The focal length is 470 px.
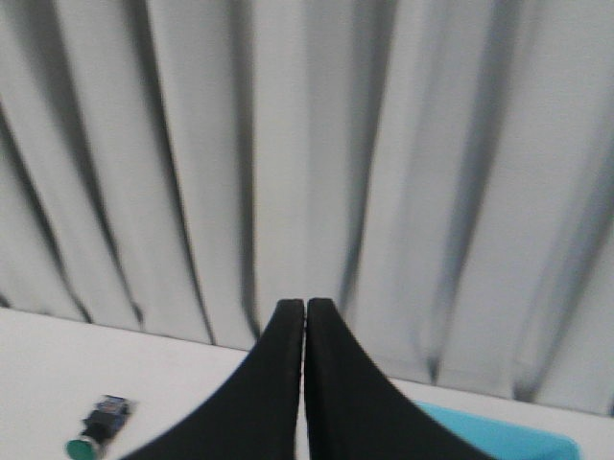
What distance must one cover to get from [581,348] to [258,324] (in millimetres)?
402

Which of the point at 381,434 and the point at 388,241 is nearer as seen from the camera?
the point at 381,434

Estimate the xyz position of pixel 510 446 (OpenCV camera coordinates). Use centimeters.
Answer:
(21.2, 23.4, 49.0)

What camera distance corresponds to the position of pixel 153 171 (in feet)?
1.814

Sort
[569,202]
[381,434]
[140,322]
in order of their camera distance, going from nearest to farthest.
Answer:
1. [381,434]
2. [569,202]
3. [140,322]

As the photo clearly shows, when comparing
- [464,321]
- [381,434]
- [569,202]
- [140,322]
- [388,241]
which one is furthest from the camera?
[140,322]

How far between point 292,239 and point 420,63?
0.235 metres

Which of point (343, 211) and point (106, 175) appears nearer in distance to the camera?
point (343, 211)

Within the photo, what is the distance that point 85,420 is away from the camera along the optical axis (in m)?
0.591

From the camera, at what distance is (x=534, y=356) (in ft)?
1.948

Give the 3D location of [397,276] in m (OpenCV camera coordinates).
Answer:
(0.108, 0.066, 0.543)

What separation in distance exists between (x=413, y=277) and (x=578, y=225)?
17.5cm

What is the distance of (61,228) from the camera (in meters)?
0.633

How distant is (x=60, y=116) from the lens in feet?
1.776

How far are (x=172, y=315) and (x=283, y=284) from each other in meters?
0.219

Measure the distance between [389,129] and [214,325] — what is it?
1.327 feet

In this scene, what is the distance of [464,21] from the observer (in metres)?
0.398

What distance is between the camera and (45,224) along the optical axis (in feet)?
2.273

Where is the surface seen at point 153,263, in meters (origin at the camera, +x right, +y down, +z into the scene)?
(-0.204, 0.060, 0.640)

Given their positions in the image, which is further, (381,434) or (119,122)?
(119,122)

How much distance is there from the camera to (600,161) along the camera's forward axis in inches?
16.84

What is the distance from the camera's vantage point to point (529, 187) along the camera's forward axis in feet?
1.445

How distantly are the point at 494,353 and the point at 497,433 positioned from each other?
4.34 inches
